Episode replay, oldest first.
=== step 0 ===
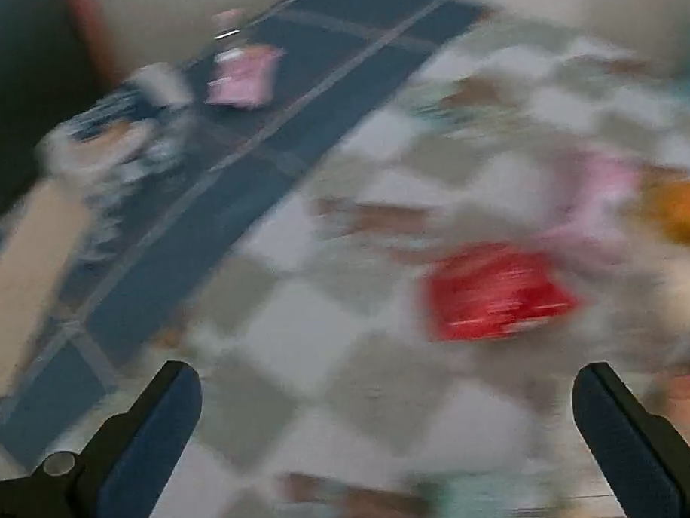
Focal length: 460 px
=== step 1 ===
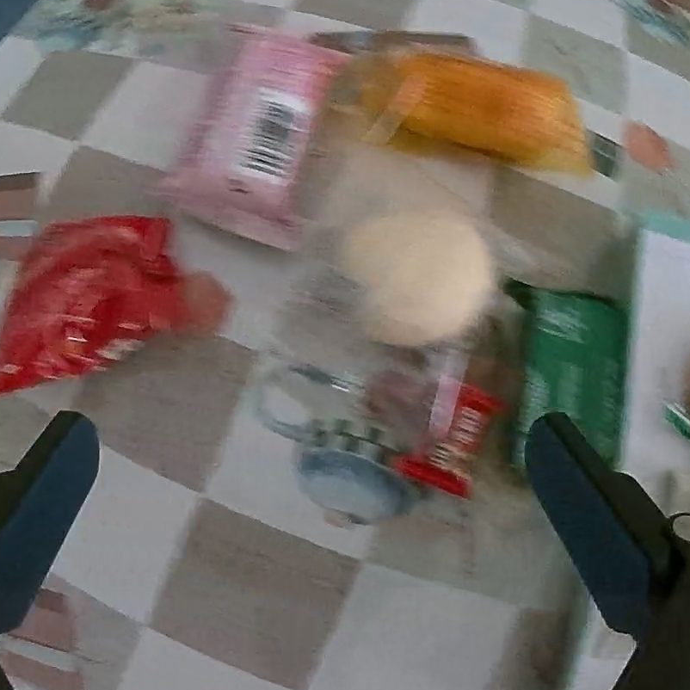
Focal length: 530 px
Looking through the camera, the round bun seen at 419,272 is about 6.9 inches away.
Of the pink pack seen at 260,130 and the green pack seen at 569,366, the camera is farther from the pink pack.
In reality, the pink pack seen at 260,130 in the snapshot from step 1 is 1.9 inches wide.
